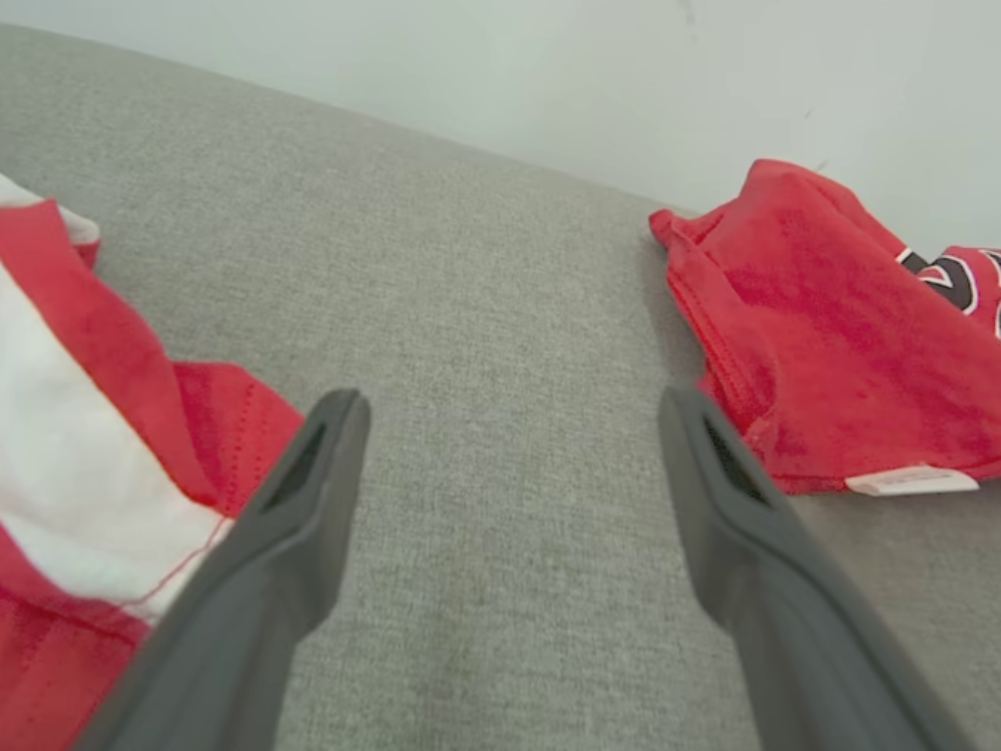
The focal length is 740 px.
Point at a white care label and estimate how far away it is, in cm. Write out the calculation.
Location: (920, 478)
Endpoints: (846, 483), (970, 476)
Apparent span = √((970 - 846)² + (483 - 476)²) = 124 px
True span ≈ 3.7 cm
Distance from the camera = focal length × true span / apparent span = 740 × 3.7 / 124 = 22.1 cm
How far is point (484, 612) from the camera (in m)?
0.16
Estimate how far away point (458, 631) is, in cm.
15.8
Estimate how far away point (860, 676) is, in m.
0.06
